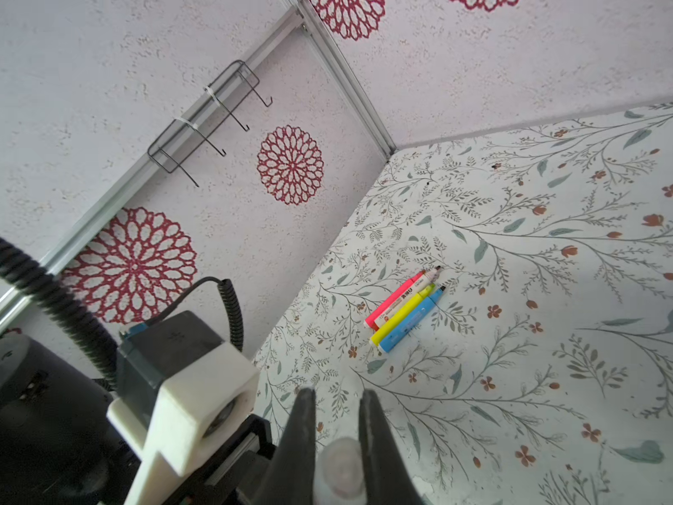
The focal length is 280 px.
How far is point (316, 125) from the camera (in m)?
0.692
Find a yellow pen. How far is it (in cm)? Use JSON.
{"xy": [423, 293], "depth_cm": 40.4}
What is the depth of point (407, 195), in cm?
58.9
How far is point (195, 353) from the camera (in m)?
0.108
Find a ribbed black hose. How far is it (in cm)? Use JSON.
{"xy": [45, 288], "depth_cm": 10.1}
